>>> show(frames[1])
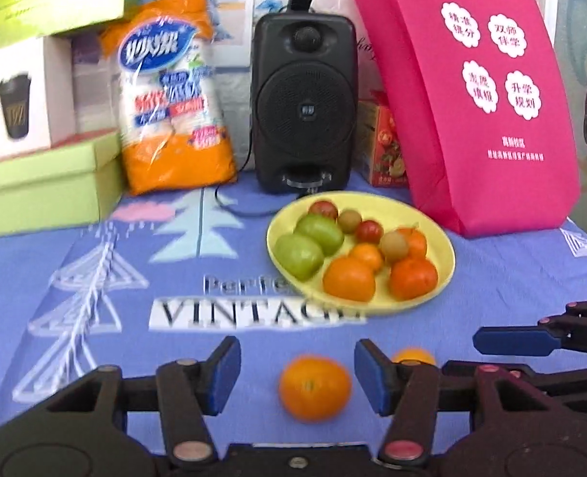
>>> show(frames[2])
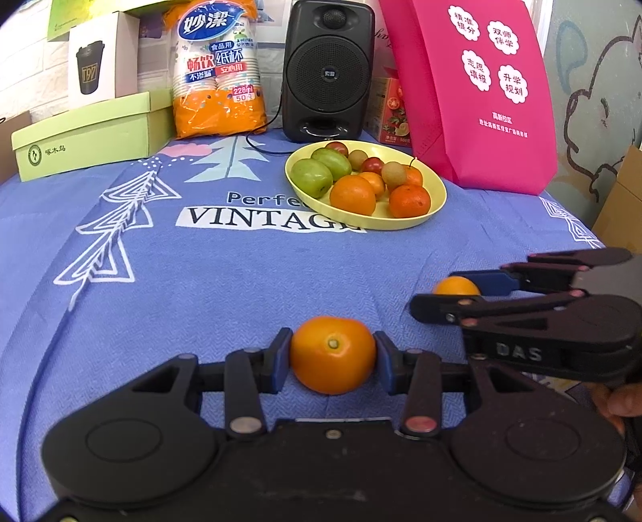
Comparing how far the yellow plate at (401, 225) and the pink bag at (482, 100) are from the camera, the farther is the pink bag.
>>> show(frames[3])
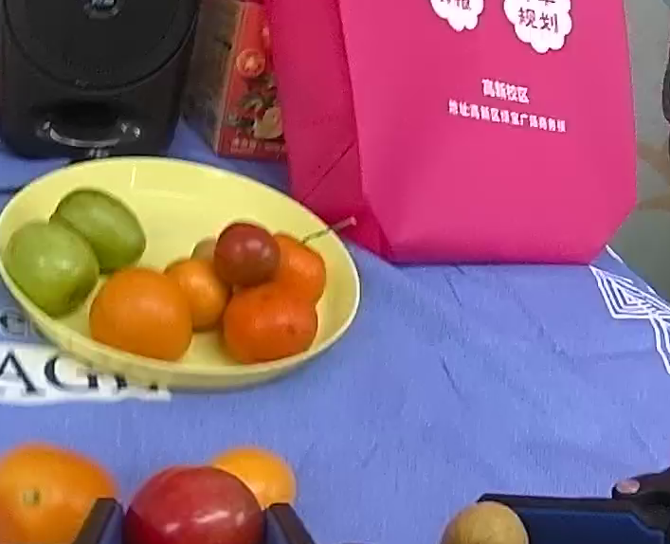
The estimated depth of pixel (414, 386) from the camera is 33.5 cm.
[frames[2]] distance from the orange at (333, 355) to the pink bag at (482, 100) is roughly 43.0 cm
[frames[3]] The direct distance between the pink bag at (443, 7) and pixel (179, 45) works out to 17.3 cm.
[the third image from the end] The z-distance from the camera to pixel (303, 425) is 19.4 cm.
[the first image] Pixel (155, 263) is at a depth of 32.6 cm.
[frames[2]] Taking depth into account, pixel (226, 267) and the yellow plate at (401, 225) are 16.0 cm apart.
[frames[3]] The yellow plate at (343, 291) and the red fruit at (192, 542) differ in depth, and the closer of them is the red fruit.
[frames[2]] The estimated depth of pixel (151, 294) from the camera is 17.6 cm.
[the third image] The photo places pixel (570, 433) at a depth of 34.0 cm.
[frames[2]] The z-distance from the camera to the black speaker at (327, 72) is 35.7 cm.
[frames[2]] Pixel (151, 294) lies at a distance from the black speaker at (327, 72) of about 35.9 cm.
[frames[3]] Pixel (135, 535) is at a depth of 13.2 cm.
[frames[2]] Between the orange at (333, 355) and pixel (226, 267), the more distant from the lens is pixel (226, 267).
